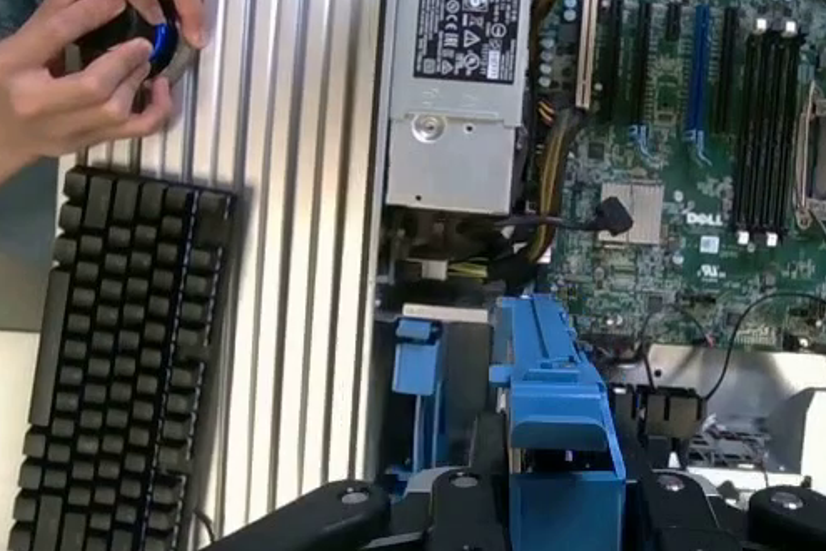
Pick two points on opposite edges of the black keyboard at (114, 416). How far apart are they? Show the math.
True span ≈ 12.0 cm
Edge pixels: (31, 404), (199, 430)
Apparent span = √((199 − 31)² + (430 − 404)²) = 170 px
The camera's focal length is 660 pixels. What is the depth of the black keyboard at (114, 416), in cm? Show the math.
Depth = focal length × true span ÷ apparent span = 660 × 12.0 ÷ 170 = 46.6 cm
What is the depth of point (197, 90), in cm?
49.9
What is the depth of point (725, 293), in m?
0.483
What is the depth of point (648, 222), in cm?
47.1
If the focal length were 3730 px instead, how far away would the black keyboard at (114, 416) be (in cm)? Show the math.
Depth = focal length × true span ÷ apparent span = 3730 × 12.0 ÷ 170 = 263.3 cm
